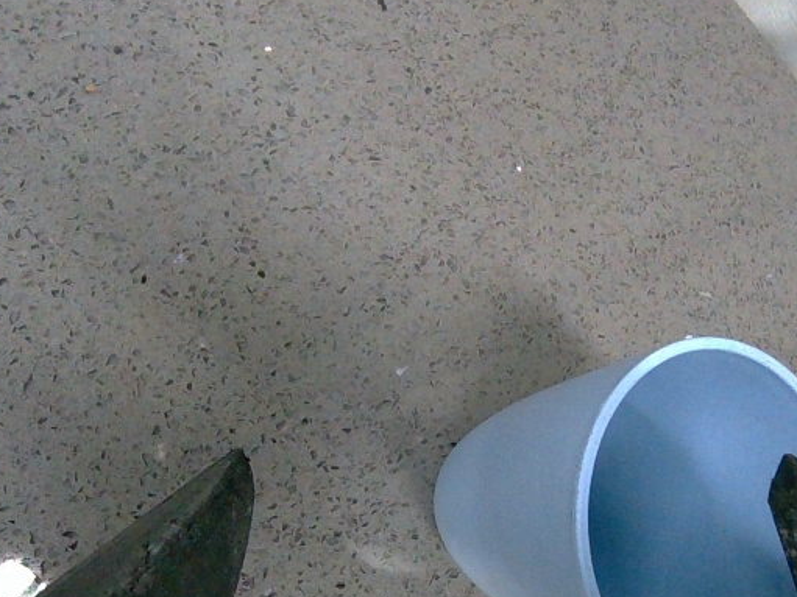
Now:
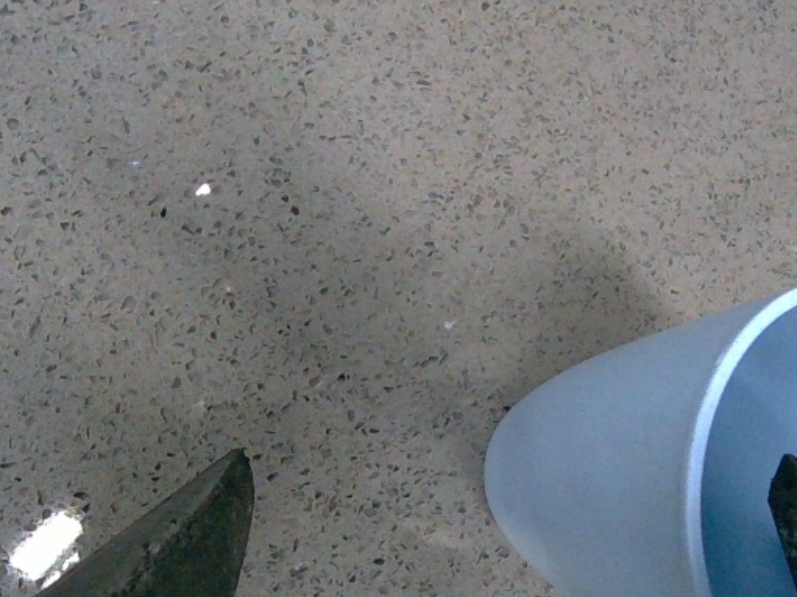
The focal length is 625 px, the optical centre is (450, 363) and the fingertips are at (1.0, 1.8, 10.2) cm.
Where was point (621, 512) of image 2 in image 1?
[537, 536]
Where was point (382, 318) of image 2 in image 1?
[341, 367]
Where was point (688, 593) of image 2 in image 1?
out of view
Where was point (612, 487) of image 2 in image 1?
[530, 515]
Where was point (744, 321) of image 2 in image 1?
[624, 374]
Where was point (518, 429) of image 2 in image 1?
[462, 463]
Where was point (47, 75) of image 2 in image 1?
[40, 161]
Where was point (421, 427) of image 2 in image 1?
[377, 463]
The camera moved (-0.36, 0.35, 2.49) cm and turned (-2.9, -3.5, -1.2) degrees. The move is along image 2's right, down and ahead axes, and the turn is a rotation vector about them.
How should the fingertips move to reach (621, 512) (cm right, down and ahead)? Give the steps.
In image 1: (537, 536)
Lens distortion: small
Without the rotation = (537, 536) rotated by (2.9, 3.5, 1.2) degrees = (572, 506)
Disparity in x = 572 - 621 = -49 px
Pixels from centre = 572 - 450 = 122 px
Depth = (focal length * move right - pixels from centre * move ahead) / disparity = (625 * (-0.36) - 122 * 2.49) / (-49) = (-225 - 303.78) / (-49) = -528.78 / (-49) = 10.8 cm
Right of the camera = (x - centre x) * depth / focal length = (621 - 450) * 10.8 / 625 = 3.0 cm
Down from the camera = (y - centre y) * depth / focal length = (512 - 363) * 10.8 / 625 = 2.6 cm
Offset = (right, down, depth) - fingertips = (3.0, 2.6, 10.8) - (1.0, 1.8, 10.2) = (2.0, 0.8, 0.6) cm
Would closing now pinch that exact spot? yes
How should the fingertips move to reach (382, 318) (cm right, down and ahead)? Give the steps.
In image 1: (341, 367)
Lens distortion: small
Without the rotation = (341, 367) rotated by (2.9, 3.5, 1.2) degrees = (380, 334)
Disparity in y = 334 - 318 = 16 px
Pixels from centre = 334 - 363 = -29 px
Depth = (focal length * move down - pixels from centre * move ahead) / disparity = (625 * 0.35 - (-29) * 2.49) / 16 = (218.75 - (-72.21)) / 16 = 290.96 / 16 = 18.2 cm
Right of the camera = (x - centre x) * depth / focal length = (382 - 450) * 18.2 / 625 = -2.0 cm
Down from the camera = (y - centre y) * depth / focal length = (318 - 363) * 18.2 / 625 = -1.3 cm
Offset = (right, down, depth) - fingertips = (-2.0, -1.3, 18.2) - (1.0, 1.8, 10.2) = (-3.0, -3.1, 8.0) cm
Would closing now pinch that exact spot? no
